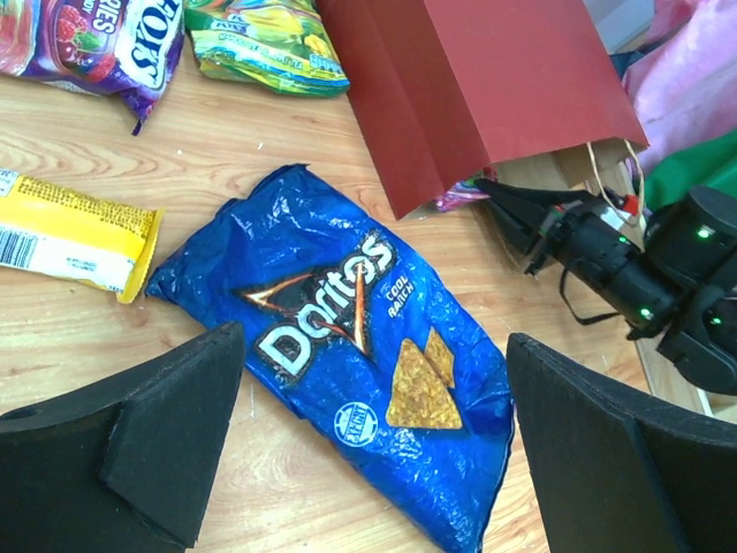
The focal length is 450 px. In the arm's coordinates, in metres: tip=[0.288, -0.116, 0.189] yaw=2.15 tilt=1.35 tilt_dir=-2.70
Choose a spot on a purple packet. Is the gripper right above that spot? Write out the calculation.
Purple packet: at (93, 46)
Spot straight below the gripper: (230, 406)
Error right in the picture ≈ -0.130 m
Error up in the picture ≈ 0.195 m
Picture right, in the arm's axes = (cos(yaw), sin(yaw)) = (cos(2.15), sin(2.15)) = (-0.547, 0.837)
Picture up, in the arm's axes = (-sin(yaw), cos(yaw)) = (-0.837, -0.547)
Move = error right × picture right + error up × picture up = -0.130 × (-0.547, 0.837) + 0.195 × (-0.837, -0.547) = (-0.092, -0.215) m
Goal = tip + move = (0.288, -0.116) + (-0.092, -0.215) = (0.196, -0.331) m
Length of the move = √((-0.092)² + (-0.215)²) = 0.234 m
Lined up (within 0.02 m)? 0.234 ≥ 0.02, so no
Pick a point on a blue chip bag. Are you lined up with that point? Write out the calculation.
Blue chip bag: at (359, 336)
Spot straight below the gripper: (230, 406)
Error right in the picture ≈ 0.077 m
Error up in the picture ≈ 0.054 m
Picture right, in the arm's axes = (cos(yaw), sin(yaw)) = (cos(2.15), sin(2.15)) = (-0.547, 0.837)
Picture up, in the arm's axes = (-sin(yaw), cos(yaw)) = (-0.837, -0.547)
Move = error right × picture right + error up × picture up = 0.077 × (-0.547, 0.837) + 0.054 × (-0.837, -0.547) = (-0.087, 0.035) m
Goal = tip + move = (0.288, -0.116) + (-0.087, 0.035) = (0.201, -0.081) m
Length of the move = √((-0.087)² + 0.035²) = 0.094 m
Lined up (within 0.02 m)? 0.094 ≥ 0.02, so no
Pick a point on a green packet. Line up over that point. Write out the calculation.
Green packet: at (272, 43)
Spot straight below the gripper: (230, 406)
Error right in the picture ≈ -0.025 m (measured parallel to the ground, though from here the point appears right of the landing spot)
Error up in the picture ≈ 0.274 m
Picture right, in the arm's axes = (cos(yaw), sin(yaw)) = (cos(2.15), sin(2.15)) = (-0.547, 0.837)
Picture up, in the arm's axes = (-sin(yaw), cos(yaw)) = (-0.837, -0.547)
Move = error right × picture right + error up × picture up = -0.025 × (-0.547, 0.837) + 0.274 × (-0.837, -0.547) = (-0.216, -0.171) m
Goal = tip + move = (0.288, -0.116) + (-0.216, -0.171) = (0.072, -0.287) m
Length of the move = √((-0.216)² + (-0.171)²) = 0.275 m
Already lined up (within 0.02 m)? 0.275 ≥ 0.02, so no
